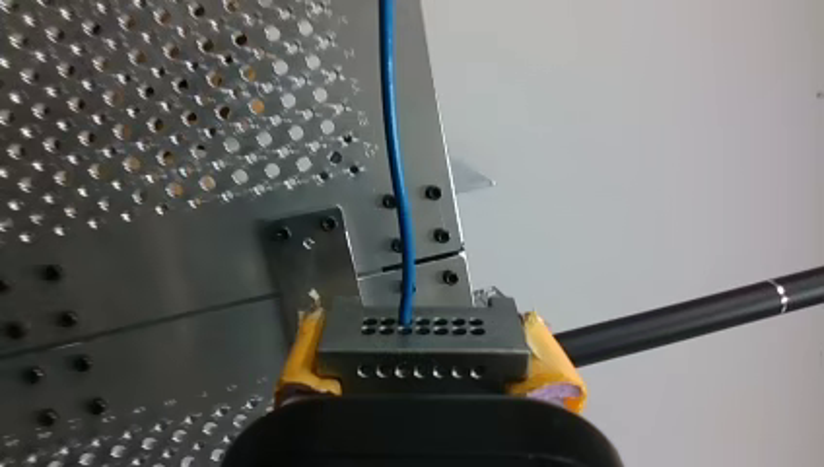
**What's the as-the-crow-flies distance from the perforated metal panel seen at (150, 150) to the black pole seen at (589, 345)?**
Best guess: 34.6 cm.

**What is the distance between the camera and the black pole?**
It's roughly 46.5 cm from the lens.

